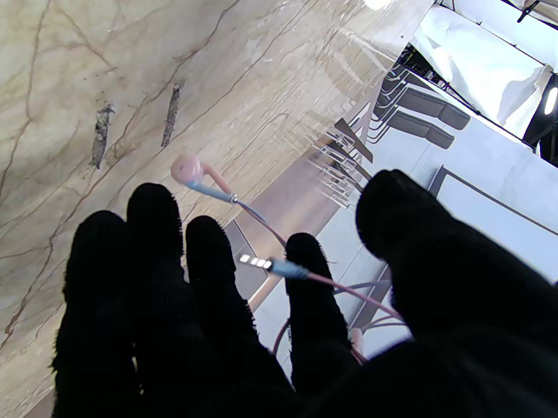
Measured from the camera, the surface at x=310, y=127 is 0.574 m away.
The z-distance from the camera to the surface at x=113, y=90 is 0.151 m.
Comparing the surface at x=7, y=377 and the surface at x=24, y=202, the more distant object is the surface at x=7, y=377.
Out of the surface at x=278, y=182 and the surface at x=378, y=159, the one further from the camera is the surface at x=378, y=159.
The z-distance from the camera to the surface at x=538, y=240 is 0.903 m.
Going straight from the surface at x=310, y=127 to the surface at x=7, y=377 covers 0.525 m.
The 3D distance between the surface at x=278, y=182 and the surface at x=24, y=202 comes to 0.572 m.
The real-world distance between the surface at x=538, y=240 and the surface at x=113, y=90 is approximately 1.078 m.
